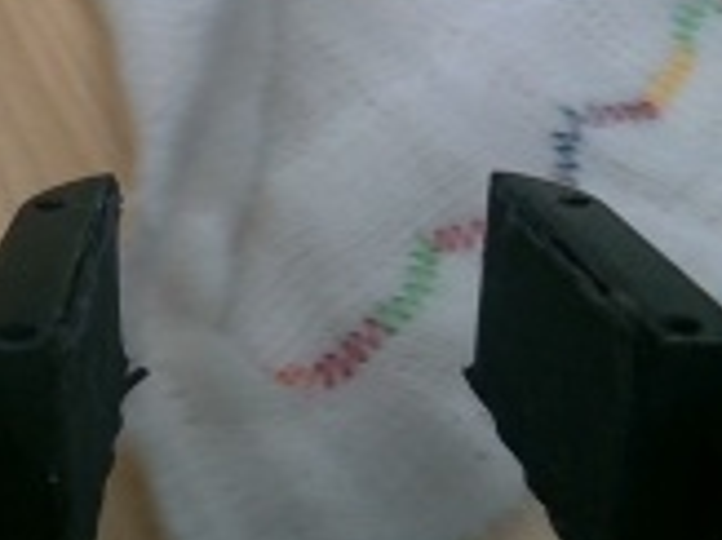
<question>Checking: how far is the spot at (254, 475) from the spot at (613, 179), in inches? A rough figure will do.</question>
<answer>My estimate is 3 in.</answer>
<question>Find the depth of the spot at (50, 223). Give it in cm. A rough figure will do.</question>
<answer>8 cm or so.</answer>
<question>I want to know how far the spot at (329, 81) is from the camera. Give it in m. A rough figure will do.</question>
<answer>It's 0.15 m away.</answer>
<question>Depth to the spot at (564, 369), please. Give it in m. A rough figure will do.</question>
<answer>Around 0.08 m.</answer>
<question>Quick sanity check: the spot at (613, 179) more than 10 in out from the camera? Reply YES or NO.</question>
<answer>NO.</answer>
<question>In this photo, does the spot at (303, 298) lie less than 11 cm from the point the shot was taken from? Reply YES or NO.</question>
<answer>NO.</answer>
